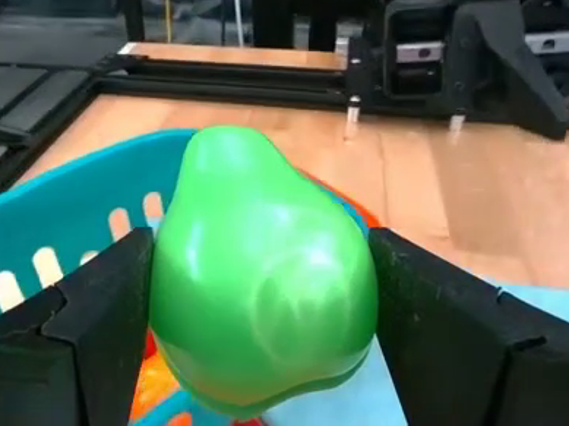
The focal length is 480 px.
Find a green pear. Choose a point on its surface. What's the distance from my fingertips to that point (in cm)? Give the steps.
Where the fingertips would meet: pixel (263, 251), depth ≈ 11.0 cm
Green pear: pixel (265, 284), depth ≈ 8.4 cm
Ahead = object depth - fingertip depth = 8.4 - 11.0 = -2.6 cm
Right of the fingertips ≈ -0.2 cm
Down from the fingertips ≈ 0.2 cm
Total distance = √(ahead² + right² + down²) = √((-2.6)² + (-0.2)² + 0.2²) = 2.6 cm
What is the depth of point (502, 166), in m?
0.44
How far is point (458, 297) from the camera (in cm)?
7.1
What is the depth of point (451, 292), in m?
0.07
